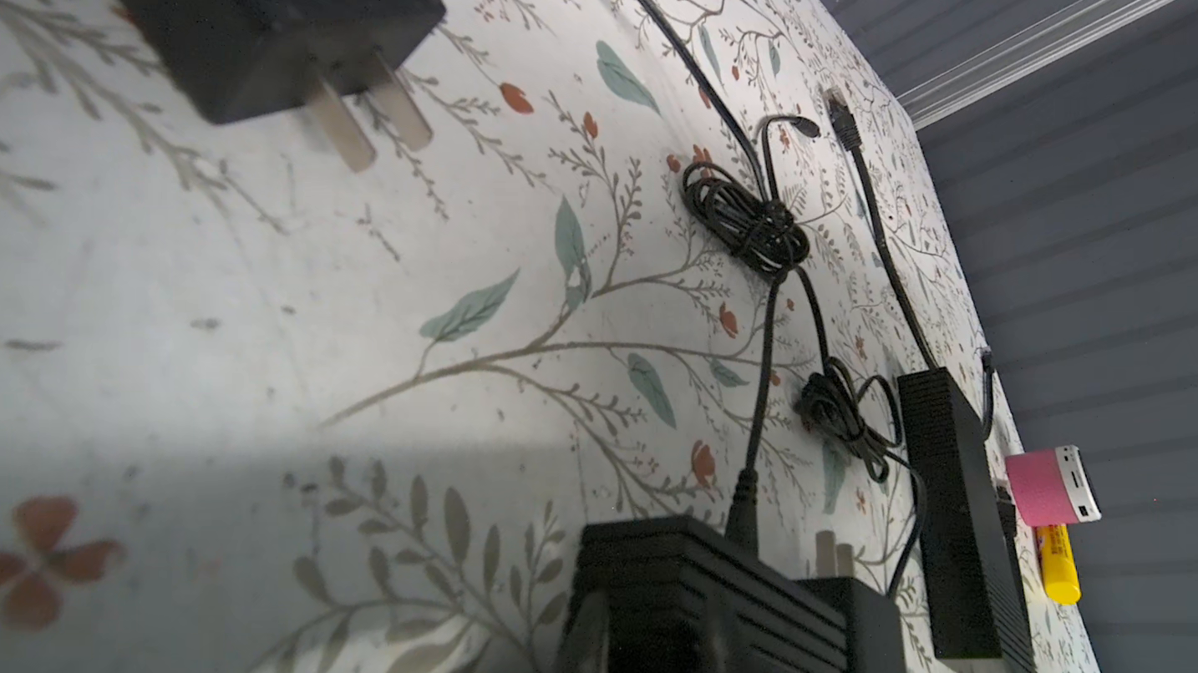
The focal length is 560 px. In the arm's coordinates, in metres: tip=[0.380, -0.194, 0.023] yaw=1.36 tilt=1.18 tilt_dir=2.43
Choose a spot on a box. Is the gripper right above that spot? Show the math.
Box: at (643, 564)
Spot straight below the gripper: (647, 631)
Error right in the picture: about 0.001 m
Error up in the picture: about 0.010 m
Picture right, in the arm's axes = (cos(yaw), sin(yaw)) = (cos(1.36), sin(1.36)) = (0.209, 0.978)
Picture up, in the arm's axes = (-sin(yaw), cos(yaw)) = (-0.978, 0.209)
Move = error right * picture right + error up * picture up = 0.001 * (0.209, 0.978) + 0.010 * (-0.978, 0.209) = (-0.010, 0.003) m
New position = tip + move = (0.380, -0.194) + (-0.010, 0.003) = (0.370, -0.191) m
Length of the move = sqrt((-0.010)^2 + 0.003^2) = 0.010 m
Lined up (within 0.02 m)? 0.010 < 0.02, so yes
